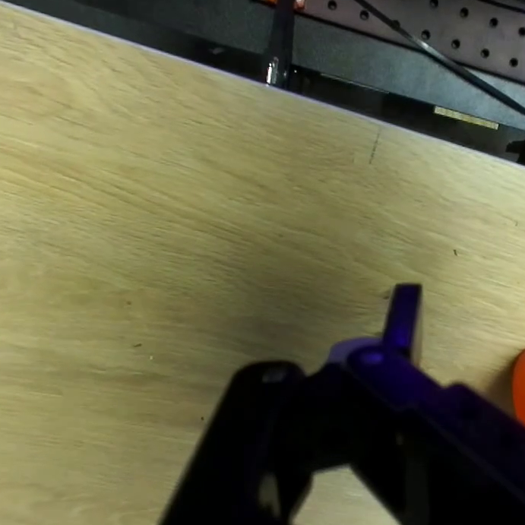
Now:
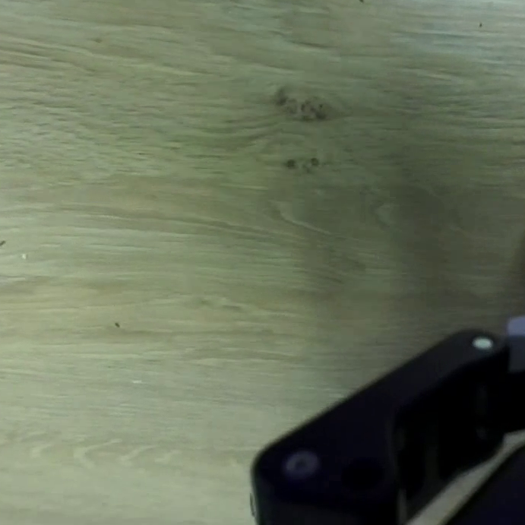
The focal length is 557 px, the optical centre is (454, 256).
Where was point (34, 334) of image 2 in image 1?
[127, 415]
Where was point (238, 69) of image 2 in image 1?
[365, 272]
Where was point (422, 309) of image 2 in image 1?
hidden
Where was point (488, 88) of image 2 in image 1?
[511, 316]
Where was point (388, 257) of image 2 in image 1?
hidden
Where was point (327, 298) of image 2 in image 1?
hidden
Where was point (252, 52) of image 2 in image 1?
[378, 265]
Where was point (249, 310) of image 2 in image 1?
hidden
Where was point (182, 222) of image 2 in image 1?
hidden
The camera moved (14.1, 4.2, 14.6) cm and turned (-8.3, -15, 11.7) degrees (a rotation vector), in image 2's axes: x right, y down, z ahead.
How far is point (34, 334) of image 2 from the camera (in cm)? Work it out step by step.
Same point in image 1: (127, 415)
Lens distortion: small
Without the rotation = (127, 415) rotated by (8.3, 15, -11.7) degrees = (332, 360)
Disparity in x = 332 − 34 = 298 px
Pixels from centre = 332 − 454 = -122 px
Depth = (focal length × move right − pixels from centre × move ahead) ÷ disparity = (557 × 14.1 − (-122) × 14.6) ÷ 298 = (7853.7 − (-1781.2)) ÷ 298 = 9634.9 ÷ 298 = 32.3 cm
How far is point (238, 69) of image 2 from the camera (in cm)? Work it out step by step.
Same point in image 1: (365, 272)
Lens distortion: small
Without the rotation = (365, 272) rotated by (8.3, 15, -11.7) degrees = (508, 194)
Disparity in x = 508 − 238 = 270 px
Pixels from centre = 508 − 454 = 54 px
Depth = (focal length × move right − pixels from centre × move ahead) ÷ disparity = (557 × 14.1 − 54 × 14.6) ÷ 270 = (7853.7 − 788.4) ÷ 270 = 7065.3 ÷ 270 = 26.2 cm
